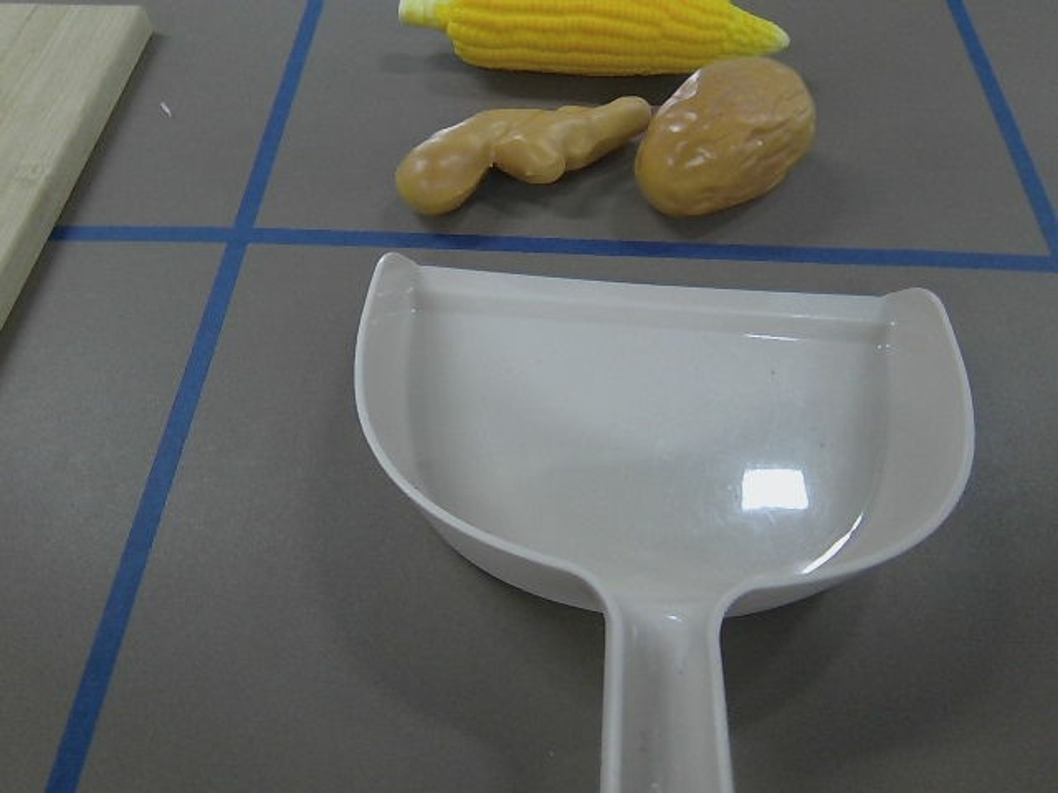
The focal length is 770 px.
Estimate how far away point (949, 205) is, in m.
0.383
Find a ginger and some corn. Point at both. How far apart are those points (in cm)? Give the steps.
Ginger: pixel (534, 144), depth ~ 36.9 cm
Corn: pixel (571, 37), depth ~ 40.4 cm
Offset in the image plane ~ 7.1 cm
Depth offset = 40.4 - 36.9 = 3.5 cm
Total distance = sqrt(offset in the image plane**2 + depth offset**2) = sqrt(7.1**2 + 3.5**2) = 7.9 cm
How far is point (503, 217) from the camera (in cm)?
38.1
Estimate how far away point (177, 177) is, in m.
0.397
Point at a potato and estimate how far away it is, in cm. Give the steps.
Position in the image: (736, 124)
Edge pixels: (659, 209), (791, 69)
Apparent size = sqrt((791 - 659)**2 + (209 - 69)**2) = 192 px
True size ~ 8.7 cm
Depth = focal length * true size / apparent size = 770 * 8.7 / 192 = 34.9 cm
